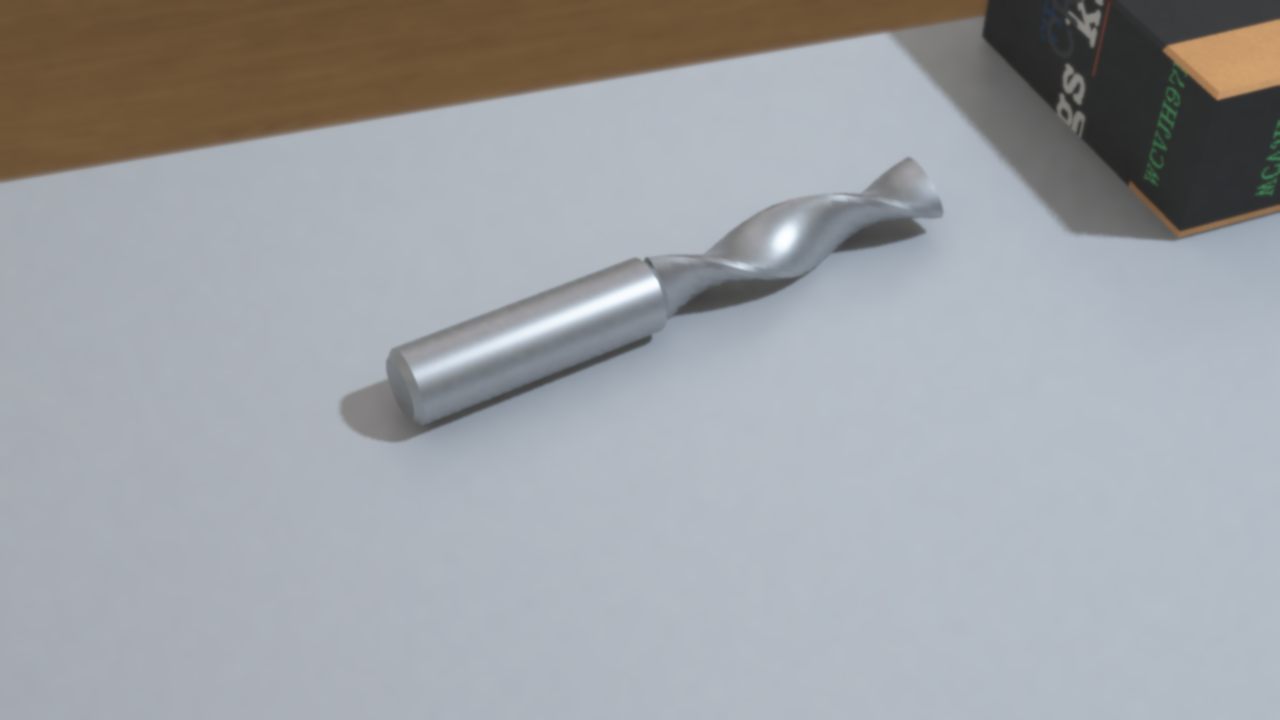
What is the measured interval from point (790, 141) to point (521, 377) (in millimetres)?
84

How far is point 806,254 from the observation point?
283 mm

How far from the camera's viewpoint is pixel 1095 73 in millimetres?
305

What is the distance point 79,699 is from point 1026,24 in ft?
0.686

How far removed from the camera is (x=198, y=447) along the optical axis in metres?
0.258

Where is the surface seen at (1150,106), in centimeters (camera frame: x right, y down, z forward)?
(8.8, -4.4, 29.1)

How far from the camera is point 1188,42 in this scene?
28.5 cm

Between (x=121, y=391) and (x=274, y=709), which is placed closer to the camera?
(x=274, y=709)

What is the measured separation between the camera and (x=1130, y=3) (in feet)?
0.963

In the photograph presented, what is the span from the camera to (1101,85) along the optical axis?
0.997 feet

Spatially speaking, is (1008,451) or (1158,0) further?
(1158,0)

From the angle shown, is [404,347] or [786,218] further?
[786,218]

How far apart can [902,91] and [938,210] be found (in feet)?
0.147

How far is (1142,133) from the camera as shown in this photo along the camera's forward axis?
29.6 centimetres

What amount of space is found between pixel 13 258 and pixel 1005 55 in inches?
7.47

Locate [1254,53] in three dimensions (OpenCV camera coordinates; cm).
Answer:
(10.3, -5.1, 28.2)

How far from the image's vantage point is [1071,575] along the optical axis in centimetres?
24.0

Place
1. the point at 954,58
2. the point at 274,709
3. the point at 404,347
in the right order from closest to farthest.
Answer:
the point at 274,709, the point at 404,347, the point at 954,58

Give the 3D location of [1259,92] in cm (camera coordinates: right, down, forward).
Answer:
(10.1, -4.4, 27.6)

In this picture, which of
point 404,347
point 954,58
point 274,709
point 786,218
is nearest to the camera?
point 274,709

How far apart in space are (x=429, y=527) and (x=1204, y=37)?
154 mm

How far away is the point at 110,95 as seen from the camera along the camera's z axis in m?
1.841

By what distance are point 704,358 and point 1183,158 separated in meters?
0.090
